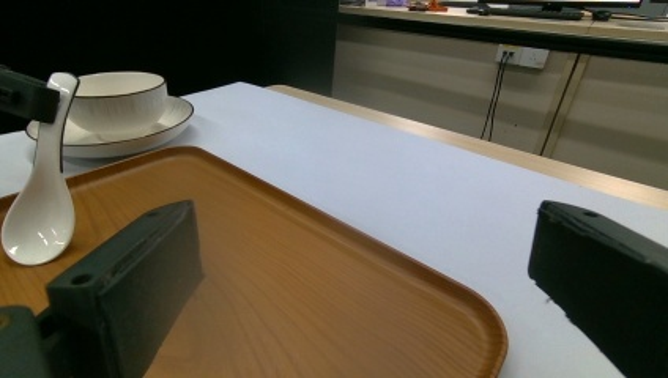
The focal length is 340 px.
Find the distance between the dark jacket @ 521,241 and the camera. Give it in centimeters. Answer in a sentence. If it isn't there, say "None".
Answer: None
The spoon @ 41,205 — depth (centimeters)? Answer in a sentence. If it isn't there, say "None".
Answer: It's 24.5 centimetres away.
